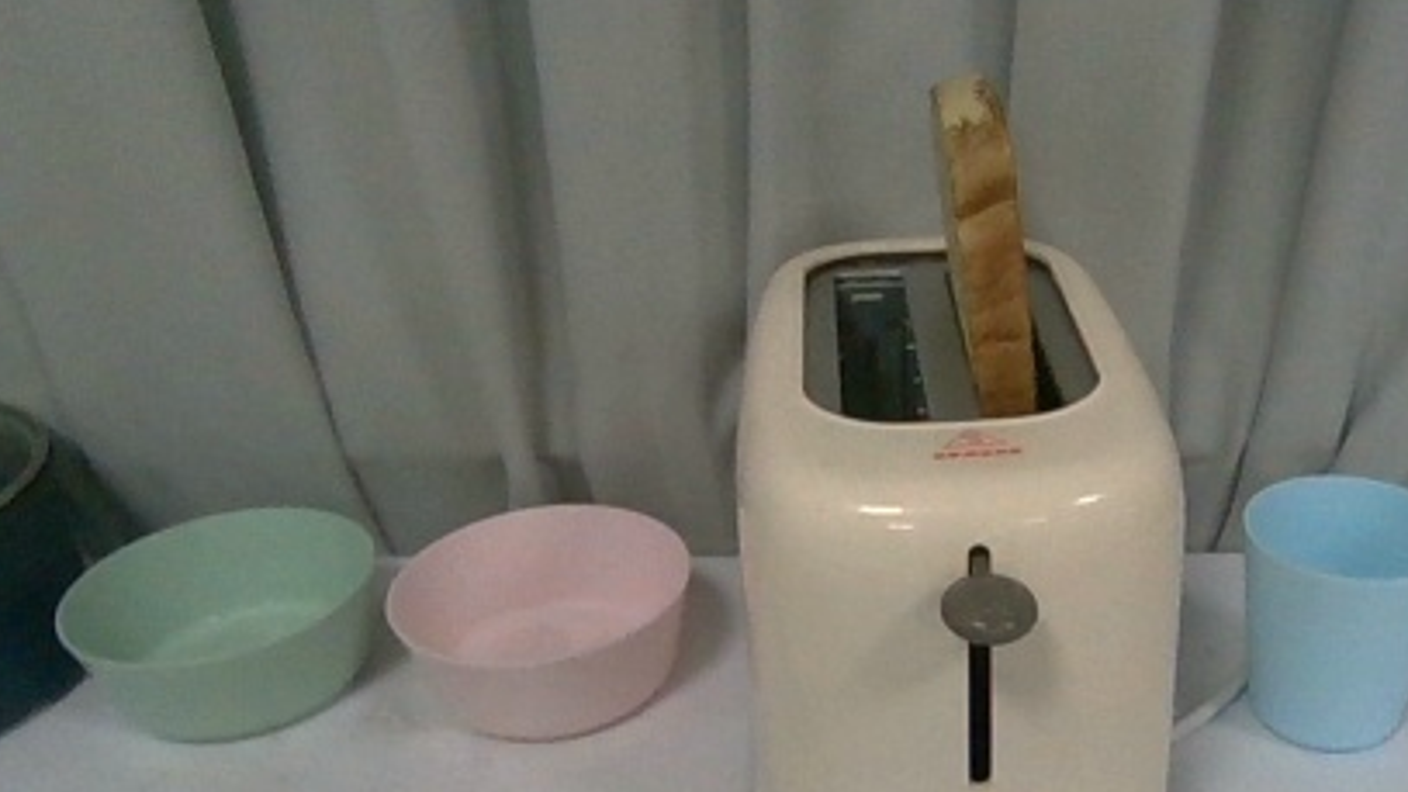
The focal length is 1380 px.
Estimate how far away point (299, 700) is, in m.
0.531
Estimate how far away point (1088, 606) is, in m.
0.366
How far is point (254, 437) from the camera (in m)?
0.592
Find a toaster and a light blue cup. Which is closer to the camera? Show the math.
Toaster: pixel (960, 575), depth ≈ 35.7 cm
Light blue cup: pixel (1357, 658), depth ≈ 47.9 cm
Compare the depths: 35.7 < 47.9
Closer: toaster
